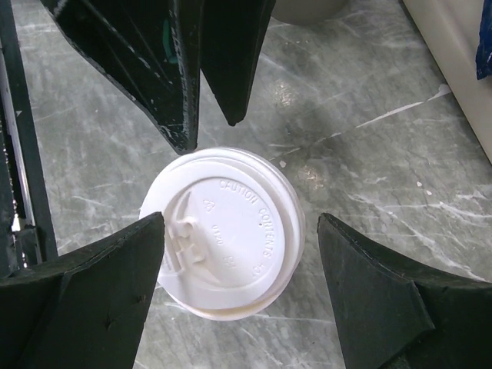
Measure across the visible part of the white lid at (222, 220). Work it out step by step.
Physical size ≈ 8.8 cm
Edges: (204, 150), (248, 314)
Apparent size = sqrt((248 - 204)^2 + (314 - 150)^2) = 170 px
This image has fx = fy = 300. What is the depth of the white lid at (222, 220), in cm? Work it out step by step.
Distance from the camera = focal length * physical size / apparent size = 300 * 8.8 / 170 = 15.5 cm
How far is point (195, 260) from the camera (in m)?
0.156
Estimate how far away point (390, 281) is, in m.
0.072
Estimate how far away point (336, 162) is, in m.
0.280
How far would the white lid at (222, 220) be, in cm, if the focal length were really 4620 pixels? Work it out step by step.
Distance from the camera = focal length * physical size / apparent size = 4620 * 8.8 / 170 = 239.2 cm
